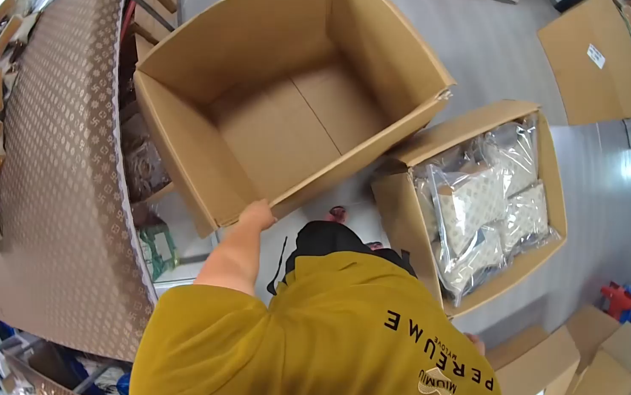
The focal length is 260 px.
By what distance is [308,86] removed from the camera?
122.1 centimetres

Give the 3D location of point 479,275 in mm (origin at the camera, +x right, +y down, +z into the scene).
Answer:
(615, 279, 805)

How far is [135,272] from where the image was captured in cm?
49.7

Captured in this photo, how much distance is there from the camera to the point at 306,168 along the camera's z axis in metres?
1.24

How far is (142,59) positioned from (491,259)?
4.571 ft

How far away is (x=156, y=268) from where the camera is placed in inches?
41.95

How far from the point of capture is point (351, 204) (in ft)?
4.09

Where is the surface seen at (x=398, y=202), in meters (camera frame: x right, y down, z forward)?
(0.263, 0.016, 0.809)

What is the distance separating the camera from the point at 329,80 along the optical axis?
1.20 m

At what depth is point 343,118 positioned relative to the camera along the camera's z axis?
1225 millimetres

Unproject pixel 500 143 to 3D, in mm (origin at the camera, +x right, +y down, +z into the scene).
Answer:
(719, -211, 816)

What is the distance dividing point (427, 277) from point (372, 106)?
2.685 ft

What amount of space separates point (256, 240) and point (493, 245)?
2.765 ft

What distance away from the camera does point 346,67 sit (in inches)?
45.03

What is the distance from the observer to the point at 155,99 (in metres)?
0.77
